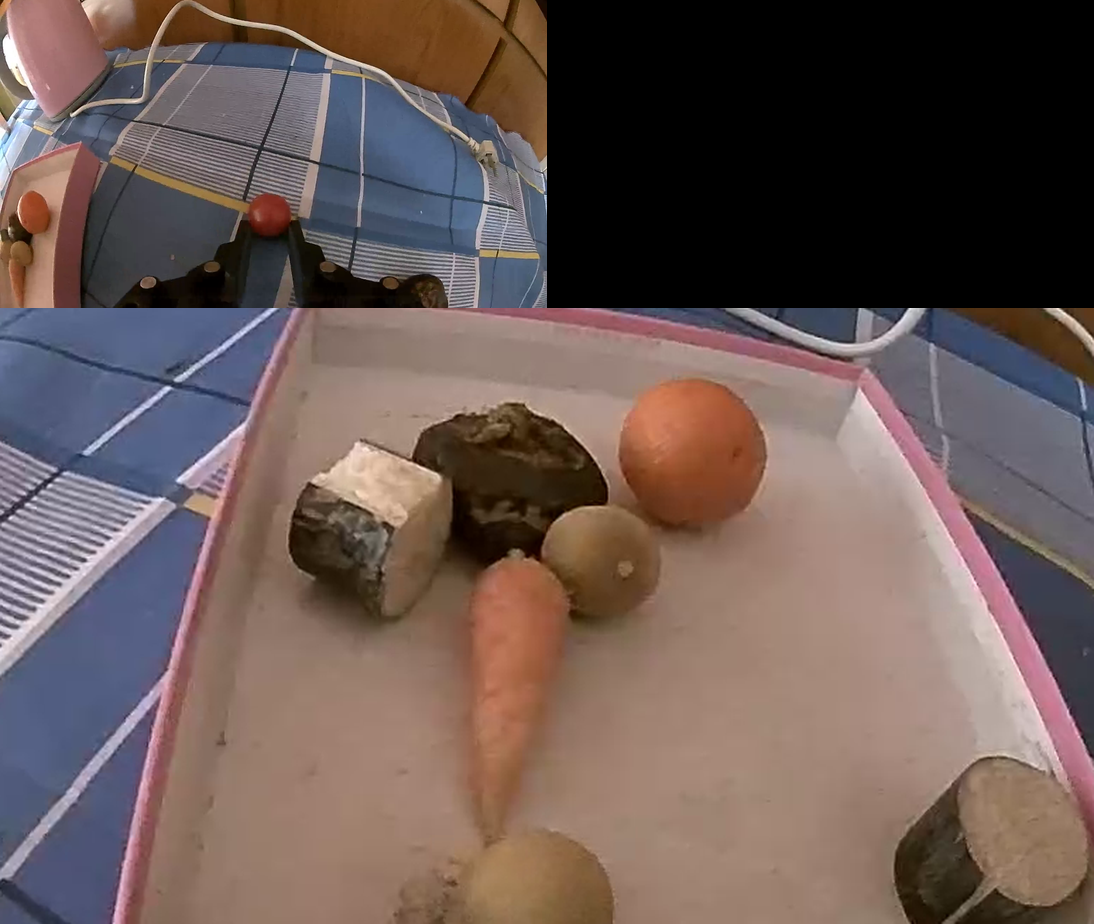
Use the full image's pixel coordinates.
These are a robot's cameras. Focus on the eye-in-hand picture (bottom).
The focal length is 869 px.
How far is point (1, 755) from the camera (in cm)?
15.5
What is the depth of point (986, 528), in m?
0.273
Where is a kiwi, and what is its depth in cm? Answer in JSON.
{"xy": [603, 564], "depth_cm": 18.3}
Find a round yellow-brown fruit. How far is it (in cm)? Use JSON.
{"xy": [540, 911], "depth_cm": 12.9}
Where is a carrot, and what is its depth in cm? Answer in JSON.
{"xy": [513, 679], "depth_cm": 16.6}
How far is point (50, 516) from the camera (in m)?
0.202
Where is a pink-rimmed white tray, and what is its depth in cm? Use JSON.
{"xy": [964, 537], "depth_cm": 20.7}
